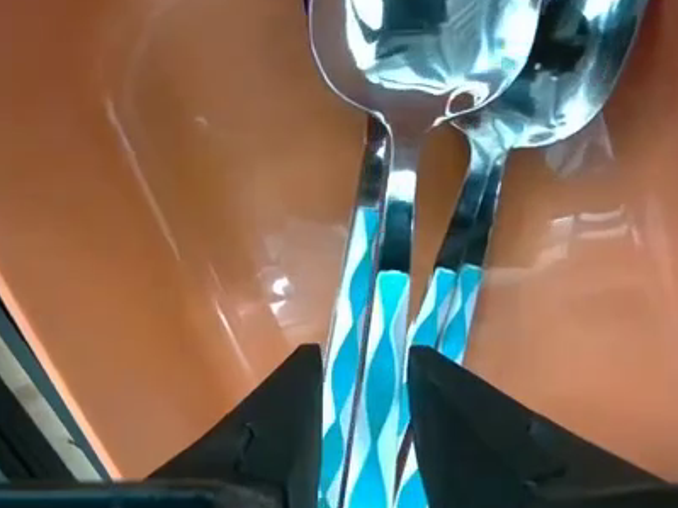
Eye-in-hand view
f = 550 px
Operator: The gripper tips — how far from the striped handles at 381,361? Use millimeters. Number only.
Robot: 3
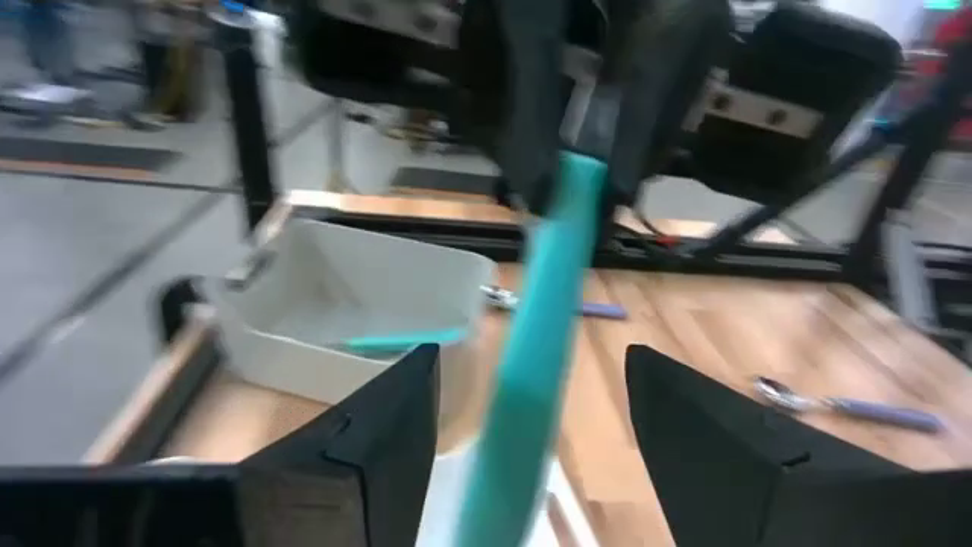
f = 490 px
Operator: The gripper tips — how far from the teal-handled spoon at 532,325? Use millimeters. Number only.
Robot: 8
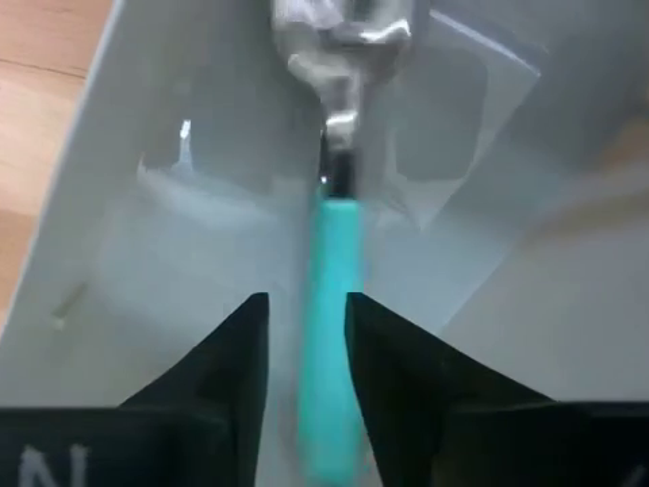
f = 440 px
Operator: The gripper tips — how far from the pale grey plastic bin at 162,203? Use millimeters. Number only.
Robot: 67
